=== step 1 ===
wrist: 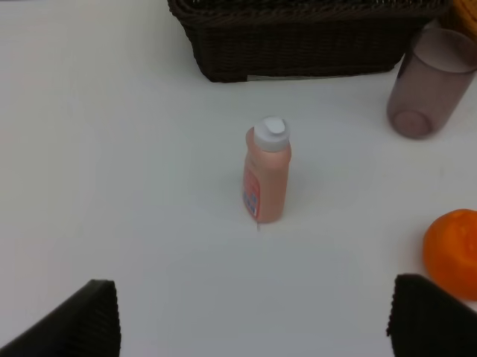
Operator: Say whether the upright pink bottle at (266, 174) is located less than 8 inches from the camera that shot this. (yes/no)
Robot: No
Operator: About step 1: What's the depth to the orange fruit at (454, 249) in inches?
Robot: Close to 13.6 inches.
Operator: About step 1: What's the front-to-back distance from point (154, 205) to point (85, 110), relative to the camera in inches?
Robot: About 2.7 inches.
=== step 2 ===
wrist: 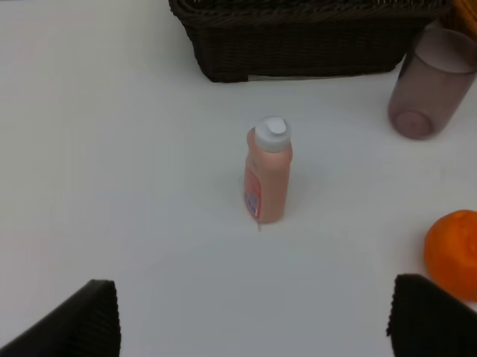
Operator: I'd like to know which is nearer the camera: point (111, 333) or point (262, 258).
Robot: point (111, 333)
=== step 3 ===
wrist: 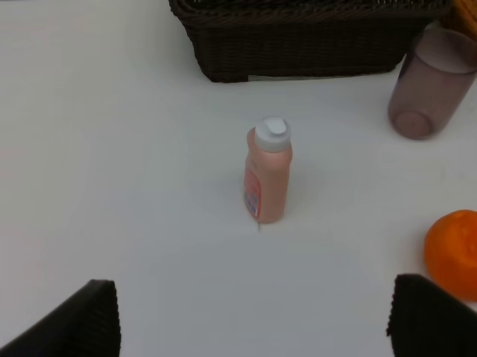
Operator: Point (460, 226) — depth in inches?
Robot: I'd say 13.9 inches.
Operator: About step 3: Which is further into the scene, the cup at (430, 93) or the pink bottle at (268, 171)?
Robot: The cup is more distant.
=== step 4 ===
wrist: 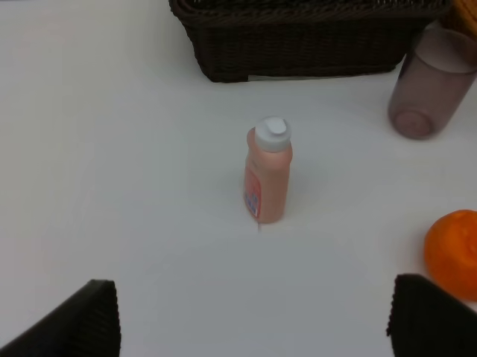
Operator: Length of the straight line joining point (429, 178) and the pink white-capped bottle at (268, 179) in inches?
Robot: Approximately 7.4 inches.
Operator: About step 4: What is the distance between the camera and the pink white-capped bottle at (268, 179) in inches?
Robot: 14.4 inches or so.
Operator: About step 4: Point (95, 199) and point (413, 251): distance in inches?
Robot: Estimated: 11.7 inches.
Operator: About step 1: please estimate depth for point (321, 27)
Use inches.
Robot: 18.4 inches from the camera.
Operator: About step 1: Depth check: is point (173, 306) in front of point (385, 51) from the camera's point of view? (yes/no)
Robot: Yes
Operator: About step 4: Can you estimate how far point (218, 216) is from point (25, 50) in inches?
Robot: approx 13.1 inches
